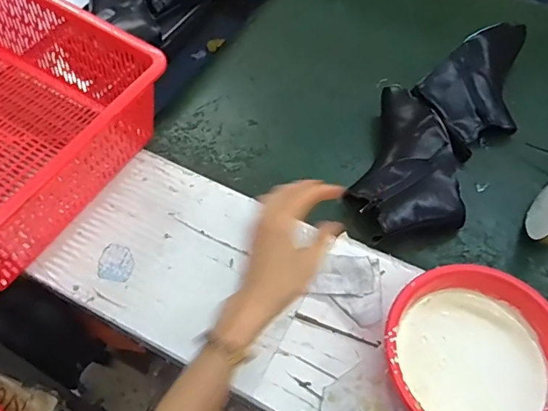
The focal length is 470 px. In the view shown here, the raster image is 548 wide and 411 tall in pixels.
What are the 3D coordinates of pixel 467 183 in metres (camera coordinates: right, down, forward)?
(0.296, -0.034, 0.719)

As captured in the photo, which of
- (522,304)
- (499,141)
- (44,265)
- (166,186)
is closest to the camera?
(522,304)

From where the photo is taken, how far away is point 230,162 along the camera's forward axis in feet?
2.44

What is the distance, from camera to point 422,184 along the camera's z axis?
646 millimetres

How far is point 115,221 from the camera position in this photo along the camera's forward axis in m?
0.64

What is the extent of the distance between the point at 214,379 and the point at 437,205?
0.40 metres

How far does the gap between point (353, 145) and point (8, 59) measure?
1.925 feet

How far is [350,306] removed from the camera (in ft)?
1.85

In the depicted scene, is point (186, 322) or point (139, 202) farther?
point (139, 202)

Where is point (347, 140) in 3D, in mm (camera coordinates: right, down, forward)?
(126, -112, 808)

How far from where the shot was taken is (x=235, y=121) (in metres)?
0.79

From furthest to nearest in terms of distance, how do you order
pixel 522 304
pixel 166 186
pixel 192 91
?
pixel 192 91, pixel 166 186, pixel 522 304

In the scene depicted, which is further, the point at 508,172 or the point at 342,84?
the point at 342,84

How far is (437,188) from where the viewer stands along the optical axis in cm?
65.2

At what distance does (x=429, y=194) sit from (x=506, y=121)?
220 millimetres

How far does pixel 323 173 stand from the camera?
0.74 metres

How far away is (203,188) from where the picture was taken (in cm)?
66.0

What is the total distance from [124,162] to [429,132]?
44.2cm

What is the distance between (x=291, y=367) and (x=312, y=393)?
3.6 centimetres

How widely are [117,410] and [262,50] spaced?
969 mm

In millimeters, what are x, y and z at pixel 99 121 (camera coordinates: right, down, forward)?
(-200, -96, 537)

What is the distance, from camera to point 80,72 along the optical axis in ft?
2.34

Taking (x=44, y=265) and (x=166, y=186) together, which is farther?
(x=166, y=186)
